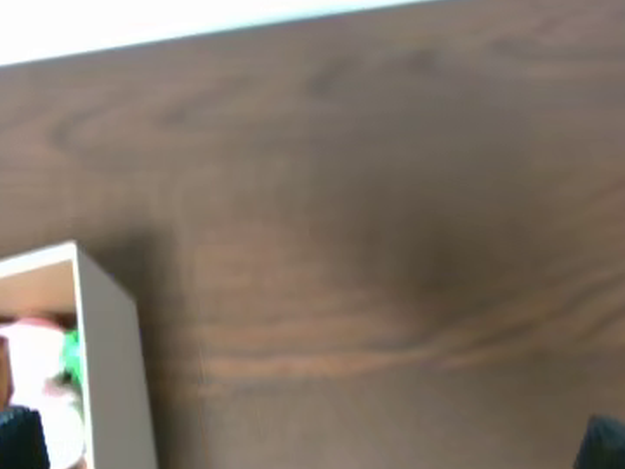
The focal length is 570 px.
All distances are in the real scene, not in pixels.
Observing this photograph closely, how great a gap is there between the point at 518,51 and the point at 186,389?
0.39m

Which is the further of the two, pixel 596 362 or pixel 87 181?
pixel 87 181

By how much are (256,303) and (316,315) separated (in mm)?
46

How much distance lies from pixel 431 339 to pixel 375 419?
2.64 inches

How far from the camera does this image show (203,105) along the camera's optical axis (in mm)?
502

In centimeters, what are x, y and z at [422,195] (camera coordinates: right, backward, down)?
(8.6, -44.1, -3.0)

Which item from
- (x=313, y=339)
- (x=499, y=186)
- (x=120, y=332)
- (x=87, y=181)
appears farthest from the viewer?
(x=87, y=181)

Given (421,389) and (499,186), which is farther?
(499,186)

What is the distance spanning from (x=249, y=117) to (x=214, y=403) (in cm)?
24.4

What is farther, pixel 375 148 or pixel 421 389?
pixel 375 148

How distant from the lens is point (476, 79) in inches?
19.19

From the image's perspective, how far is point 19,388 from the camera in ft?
1.15

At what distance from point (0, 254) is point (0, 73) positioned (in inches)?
7.91

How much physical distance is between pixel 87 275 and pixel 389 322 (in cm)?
20.3

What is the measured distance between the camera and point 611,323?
1.255 ft

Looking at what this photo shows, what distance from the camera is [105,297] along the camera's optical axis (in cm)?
35.7

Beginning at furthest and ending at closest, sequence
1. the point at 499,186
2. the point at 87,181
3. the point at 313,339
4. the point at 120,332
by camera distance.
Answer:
1. the point at 87,181
2. the point at 499,186
3. the point at 313,339
4. the point at 120,332

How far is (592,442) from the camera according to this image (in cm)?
9.0

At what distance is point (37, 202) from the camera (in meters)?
0.47

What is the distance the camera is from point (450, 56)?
50.2 centimetres

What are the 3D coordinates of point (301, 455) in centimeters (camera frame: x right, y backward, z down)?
(-0.7, -36.2, 14.4)

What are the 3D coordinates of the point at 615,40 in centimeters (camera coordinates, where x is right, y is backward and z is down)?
(26.2, -49.3, -16.7)

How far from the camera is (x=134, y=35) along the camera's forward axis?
536 millimetres
